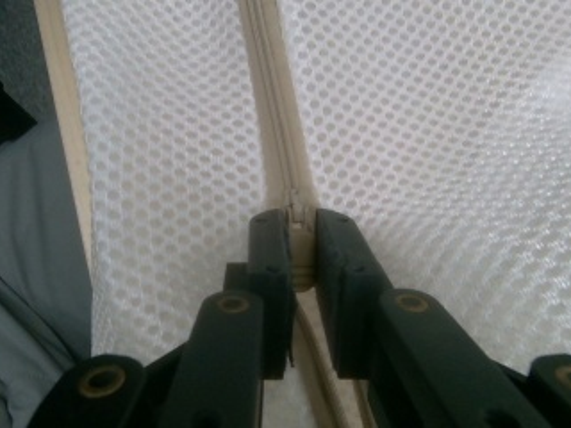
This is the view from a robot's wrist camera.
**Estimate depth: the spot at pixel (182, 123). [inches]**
3.9 inches

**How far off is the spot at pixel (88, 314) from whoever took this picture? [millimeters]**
209 millimeters

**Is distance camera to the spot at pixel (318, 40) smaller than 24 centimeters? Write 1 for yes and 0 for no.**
1

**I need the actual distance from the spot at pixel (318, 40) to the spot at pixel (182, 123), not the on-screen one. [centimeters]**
5.8 centimeters

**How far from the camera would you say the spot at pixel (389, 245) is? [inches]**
4.6 inches

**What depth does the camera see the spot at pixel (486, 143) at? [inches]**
5.1 inches

